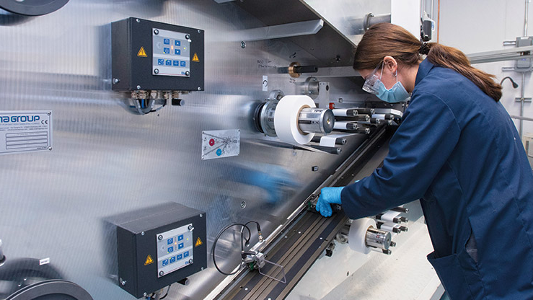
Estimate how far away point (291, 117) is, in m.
1.201
